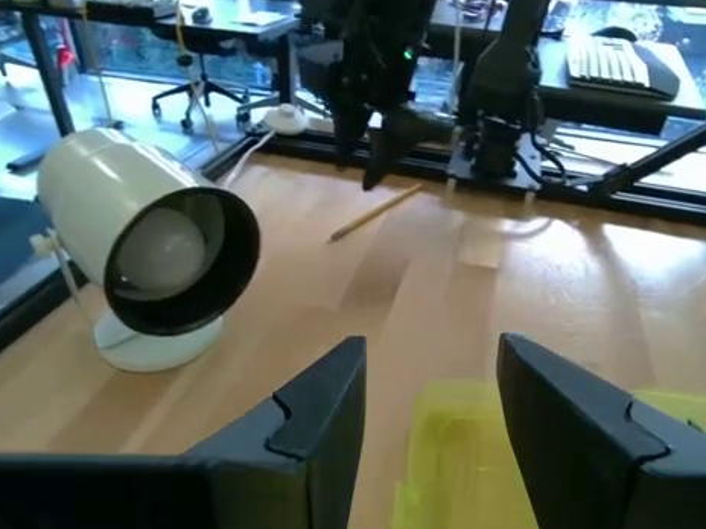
Q1. Check whether the distance from the camera to point (157, 262) is below 20 cm.
Options: No | Yes
A1. No

Q2. Estimate depth: point (411, 166).
Options: 33.6 cm | 71.1 cm | 15.9 cm
A2. 71.1 cm

Q3. what depth is point (216, 281) at
Options: 20.5 cm | 11.2 cm | 37.6 cm | 6.1 cm
A3. 37.6 cm

Q4. Point (495, 225) nearer to the lens than point (78, 199)?
Options: Yes | No
A4. No

Q5. What's the range from the camera to point (489, 412)?
Options: 18.4 cm | 37.1 cm
A5. 37.1 cm

Q6. What distance separates point (12, 424) from the camera?
Options: 34.9 cm | 17.6 cm
A6. 34.9 cm

Q7. I'd like to know the distance between point (411, 166) and point (12, 424).
Options: 13.2 cm | 26.9 cm | 111.4 cm | 54.7 cm
A7. 54.7 cm

